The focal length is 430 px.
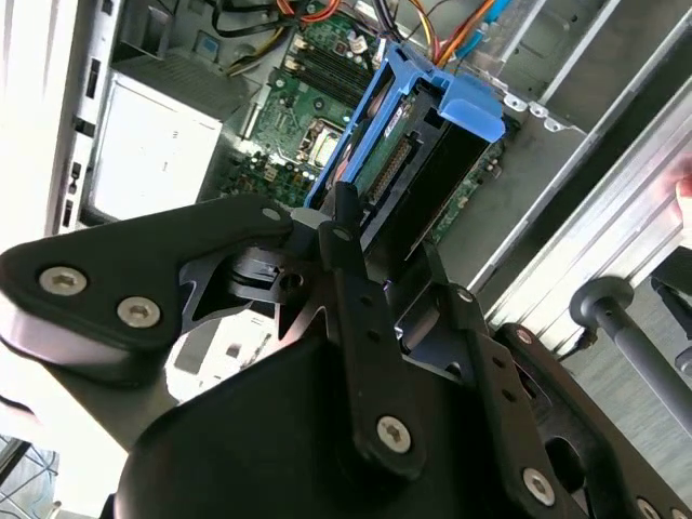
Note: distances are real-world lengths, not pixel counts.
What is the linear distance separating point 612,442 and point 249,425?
0.258 ft

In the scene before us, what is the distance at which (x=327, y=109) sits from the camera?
1.426ft

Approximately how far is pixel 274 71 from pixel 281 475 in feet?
1.394

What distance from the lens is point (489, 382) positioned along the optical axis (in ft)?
0.285

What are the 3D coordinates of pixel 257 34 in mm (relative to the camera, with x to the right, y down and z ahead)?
(-83, -213, 405)

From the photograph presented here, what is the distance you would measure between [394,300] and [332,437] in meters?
0.080

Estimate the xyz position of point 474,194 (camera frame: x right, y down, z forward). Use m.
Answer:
(0.144, -0.070, 0.478)

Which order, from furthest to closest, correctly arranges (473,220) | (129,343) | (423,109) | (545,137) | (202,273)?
(473,220) → (545,137) → (423,109) → (202,273) → (129,343)

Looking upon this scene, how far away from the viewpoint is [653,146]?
461 mm

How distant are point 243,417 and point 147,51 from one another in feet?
0.973

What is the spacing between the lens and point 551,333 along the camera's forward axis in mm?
599

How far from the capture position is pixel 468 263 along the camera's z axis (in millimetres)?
413

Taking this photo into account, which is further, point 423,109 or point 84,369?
point 423,109

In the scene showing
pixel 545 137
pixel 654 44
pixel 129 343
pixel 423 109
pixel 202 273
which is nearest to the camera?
pixel 129 343

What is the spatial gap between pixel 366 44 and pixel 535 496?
0.398 m

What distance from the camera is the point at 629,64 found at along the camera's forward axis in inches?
12.50

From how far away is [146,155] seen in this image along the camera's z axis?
319 mm

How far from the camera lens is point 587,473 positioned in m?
0.091

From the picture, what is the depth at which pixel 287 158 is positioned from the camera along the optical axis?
1.515ft

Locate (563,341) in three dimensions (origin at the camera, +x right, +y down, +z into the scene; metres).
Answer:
(0.312, 0.120, 0.607)

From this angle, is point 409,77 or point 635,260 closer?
point 409,77

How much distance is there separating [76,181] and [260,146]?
0.613 feet

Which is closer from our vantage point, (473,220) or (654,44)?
(654,44)
